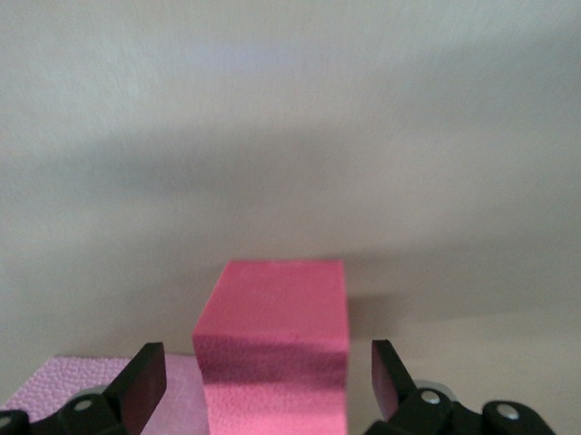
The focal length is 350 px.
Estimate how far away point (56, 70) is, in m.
0.16
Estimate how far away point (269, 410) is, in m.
0.14
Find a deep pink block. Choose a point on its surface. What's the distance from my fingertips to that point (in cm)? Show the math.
Where the fingertips would meet: at (269, 346), depth ≈ 16.4 cm
Deep pink block: at (270, 333), depth ≈ 13.2 cm
Ahead = object depth - fingertip depth = 13.2 - 16.4 = -3.2 cm
Right of the fingertips ≈ 0.3 cm
Down from the fingertips ≈ -1.7 cm
Total distance = sqrt(ahead^2 + right^2 + down^2) = sqrt((-3.2)^2 + 0.3^2 + (-1.7)^2) = 3.6 cm
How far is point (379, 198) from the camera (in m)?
0.17
